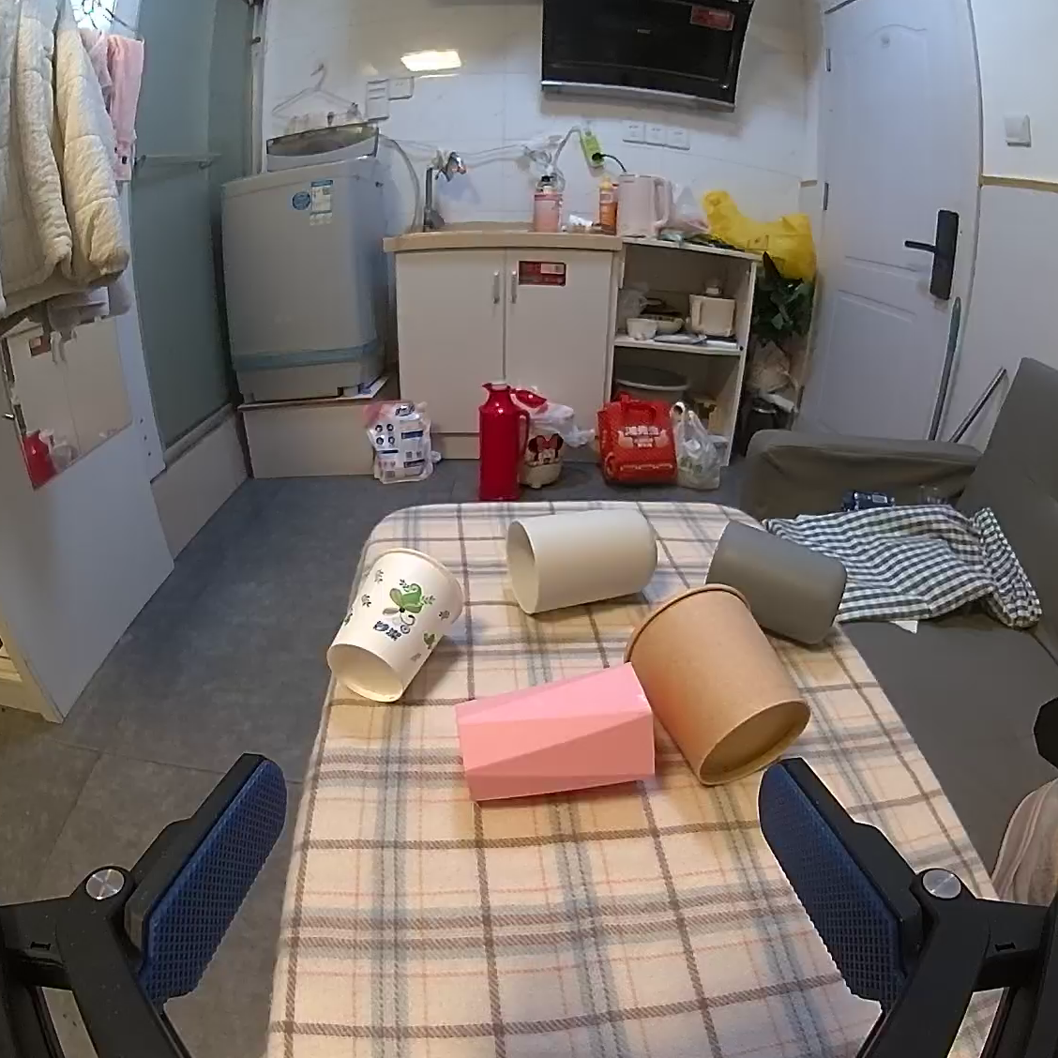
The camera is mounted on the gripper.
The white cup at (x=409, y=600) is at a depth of 35.9 cm.
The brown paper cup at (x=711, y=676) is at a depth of 29.8 cm.
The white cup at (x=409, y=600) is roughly 5.9 cm across.
